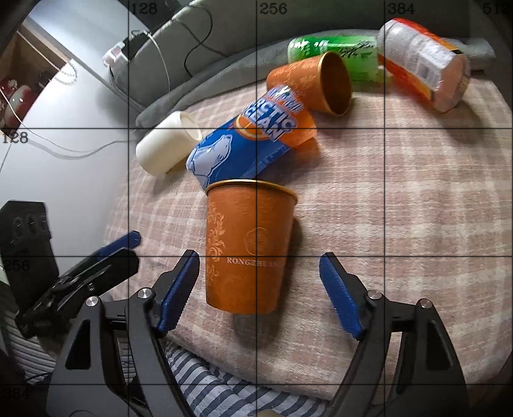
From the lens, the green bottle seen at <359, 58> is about 0.157 m away.
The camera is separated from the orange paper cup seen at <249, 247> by 0.117 m.
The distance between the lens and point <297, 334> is 0.127 m.
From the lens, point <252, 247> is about 0.117 m away.
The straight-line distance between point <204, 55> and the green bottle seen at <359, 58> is 0.300 m.
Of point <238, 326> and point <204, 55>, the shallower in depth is point <238, 326>.
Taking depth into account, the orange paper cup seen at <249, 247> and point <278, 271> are 0.030 m apart.
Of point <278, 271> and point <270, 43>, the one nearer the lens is point <278, 271>.
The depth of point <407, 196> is 0.126 m.
